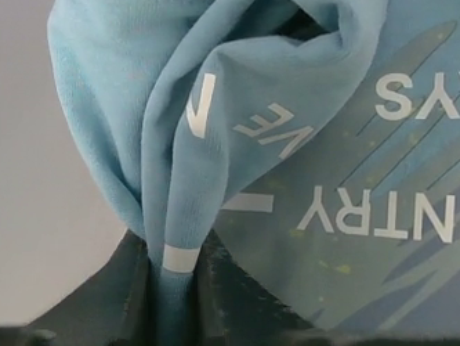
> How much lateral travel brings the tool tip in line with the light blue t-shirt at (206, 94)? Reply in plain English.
Just about 8 millimetres right.
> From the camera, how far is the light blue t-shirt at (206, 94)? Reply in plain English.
About 110 millimetres from the camera.
